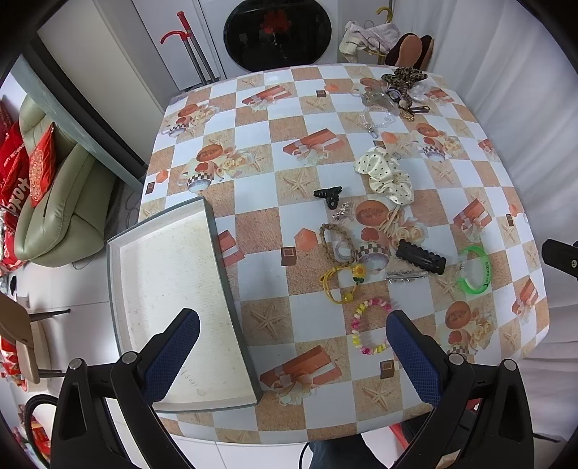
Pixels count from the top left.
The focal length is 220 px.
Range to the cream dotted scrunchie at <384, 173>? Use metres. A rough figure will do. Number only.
0.27
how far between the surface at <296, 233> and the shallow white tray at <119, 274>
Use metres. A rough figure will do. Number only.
0.32
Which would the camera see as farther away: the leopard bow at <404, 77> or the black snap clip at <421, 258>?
leopard bow
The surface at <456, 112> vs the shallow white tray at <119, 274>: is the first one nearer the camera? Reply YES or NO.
NO
